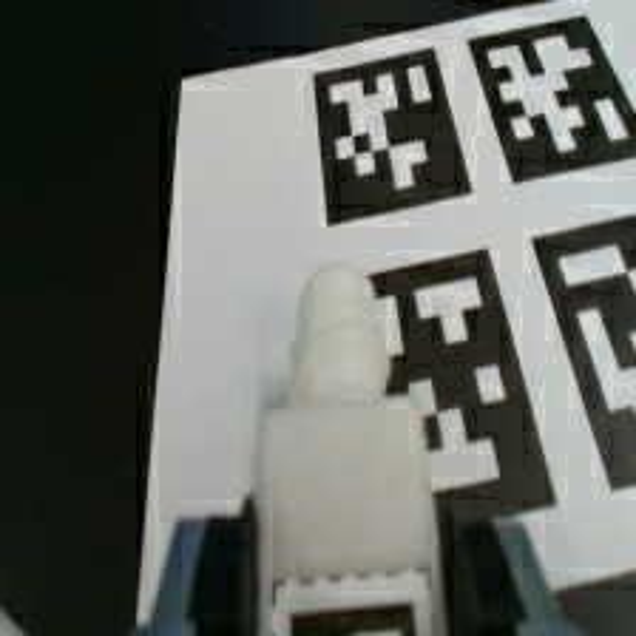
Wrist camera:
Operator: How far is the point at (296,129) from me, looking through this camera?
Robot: 0.165 meters
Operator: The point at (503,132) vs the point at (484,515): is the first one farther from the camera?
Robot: yes
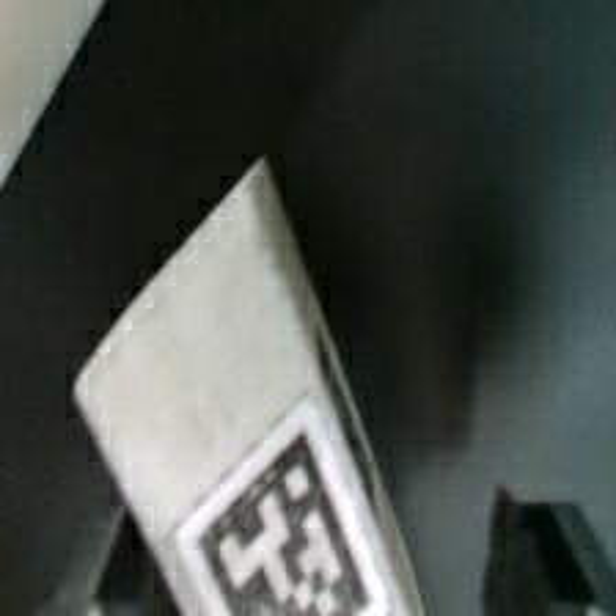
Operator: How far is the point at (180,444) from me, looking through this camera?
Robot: 0.082 meters
